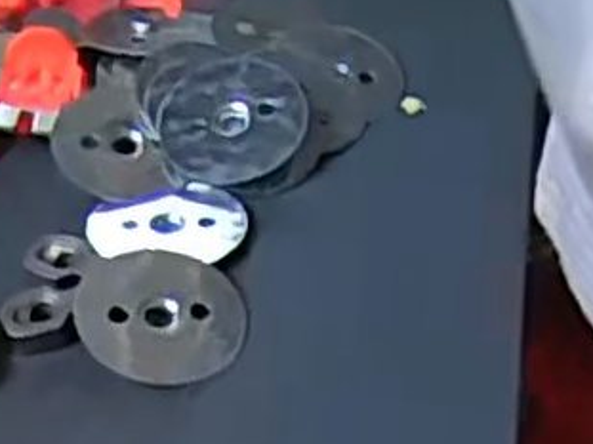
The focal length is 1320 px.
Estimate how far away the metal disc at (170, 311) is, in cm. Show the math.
Edge pixels: (72, 319), (249, 319)
Actual size: about 4.8 cm
Size in pixels = 249 - 72 = 177 px
Depth = focal length * actual size / size in pixels = 1320 * 4.8 / 177 = 35.8 cm
